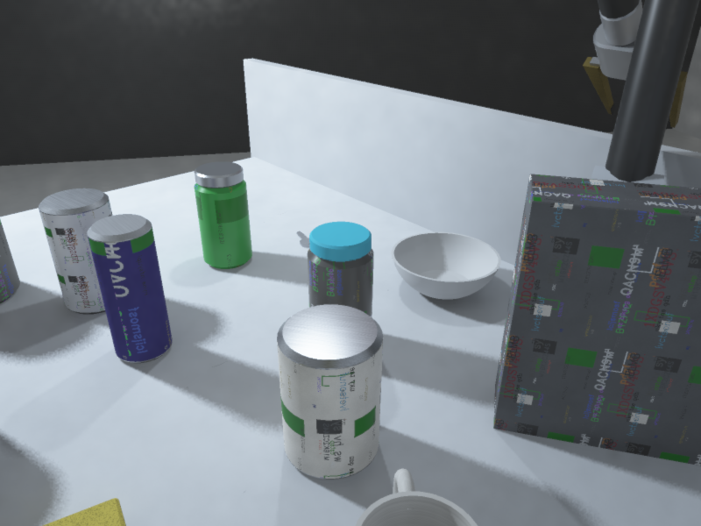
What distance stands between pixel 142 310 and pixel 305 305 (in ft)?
0.59

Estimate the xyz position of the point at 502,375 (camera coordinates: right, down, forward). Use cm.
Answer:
(11.7, 8.7, 43.1)

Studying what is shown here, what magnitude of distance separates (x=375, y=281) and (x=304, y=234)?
0.528 feet

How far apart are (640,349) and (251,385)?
316 millimetres

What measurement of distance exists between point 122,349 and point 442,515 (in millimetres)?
341

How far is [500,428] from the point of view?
1.494 feet

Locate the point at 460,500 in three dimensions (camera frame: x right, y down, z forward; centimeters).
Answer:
(7.8, 16.8, 39.7)

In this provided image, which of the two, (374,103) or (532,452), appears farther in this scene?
(374,103)

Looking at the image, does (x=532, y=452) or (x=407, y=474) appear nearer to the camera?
(x=407, y=474)

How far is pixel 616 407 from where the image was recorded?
419 mm

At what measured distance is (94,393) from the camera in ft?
1.62

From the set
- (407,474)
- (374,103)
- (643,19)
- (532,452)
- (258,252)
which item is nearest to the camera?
(407,474)

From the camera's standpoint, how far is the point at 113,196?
2.963 ft

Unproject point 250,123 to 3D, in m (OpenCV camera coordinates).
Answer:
(-0.191, -0.266, 1.065)

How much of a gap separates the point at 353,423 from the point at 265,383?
0.469 ft

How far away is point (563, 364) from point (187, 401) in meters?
0.31

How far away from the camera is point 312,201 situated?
891 mm

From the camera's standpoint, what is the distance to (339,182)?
0.92m

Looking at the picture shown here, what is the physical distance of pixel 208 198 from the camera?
25.32 inches

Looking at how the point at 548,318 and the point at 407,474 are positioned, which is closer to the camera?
the point at 407,474

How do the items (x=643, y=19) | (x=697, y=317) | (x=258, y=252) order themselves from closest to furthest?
(x=697, y=317), (x=643, y=19), (x=258, y=252)

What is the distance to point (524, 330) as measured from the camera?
1.339 ft

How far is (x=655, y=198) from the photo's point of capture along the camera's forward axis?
1.208ft
